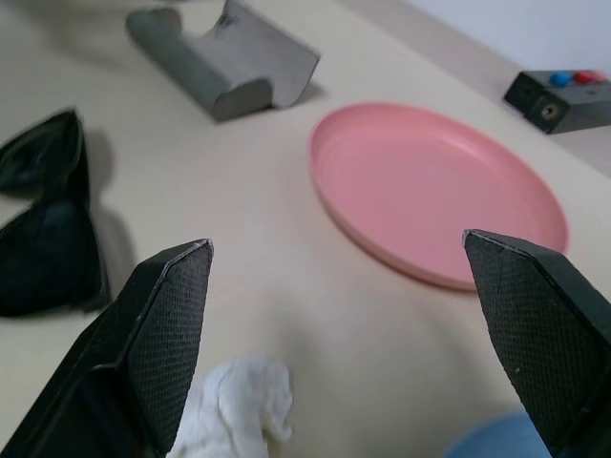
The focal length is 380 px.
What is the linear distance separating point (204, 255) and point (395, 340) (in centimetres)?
13.3

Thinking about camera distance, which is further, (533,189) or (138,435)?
(533,189)

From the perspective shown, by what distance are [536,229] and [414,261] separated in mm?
120

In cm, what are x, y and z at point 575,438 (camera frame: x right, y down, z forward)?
(4.5, 3.5, 6.3)

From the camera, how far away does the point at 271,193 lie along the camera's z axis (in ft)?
0.817

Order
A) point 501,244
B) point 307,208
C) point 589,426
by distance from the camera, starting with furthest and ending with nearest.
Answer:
point 307,208, point 501,244, point 589,426

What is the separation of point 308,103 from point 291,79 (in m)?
0.031

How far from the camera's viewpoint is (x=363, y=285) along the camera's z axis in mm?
213

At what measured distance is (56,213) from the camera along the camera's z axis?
17.2 centimetres

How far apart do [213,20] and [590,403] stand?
47.6cm

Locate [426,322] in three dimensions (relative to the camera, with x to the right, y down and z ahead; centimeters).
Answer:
(6.7, 5.1, 20.5)

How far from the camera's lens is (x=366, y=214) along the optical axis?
0.247m

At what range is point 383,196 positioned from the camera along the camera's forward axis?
26.9 cm

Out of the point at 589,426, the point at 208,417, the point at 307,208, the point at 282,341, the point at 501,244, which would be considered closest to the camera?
the point at 589,426

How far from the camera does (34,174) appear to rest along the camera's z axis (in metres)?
0.200

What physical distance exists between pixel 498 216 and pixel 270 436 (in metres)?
0.234

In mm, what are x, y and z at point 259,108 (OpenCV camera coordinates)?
(-37, -100, 317)

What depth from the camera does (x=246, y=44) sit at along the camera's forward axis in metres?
0.385

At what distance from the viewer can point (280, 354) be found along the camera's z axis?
173 millimetres

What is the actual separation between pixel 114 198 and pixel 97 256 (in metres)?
0.054

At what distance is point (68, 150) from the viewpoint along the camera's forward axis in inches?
8.24

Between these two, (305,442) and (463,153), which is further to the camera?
(463,153)

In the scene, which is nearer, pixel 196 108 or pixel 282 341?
pixel 282 341
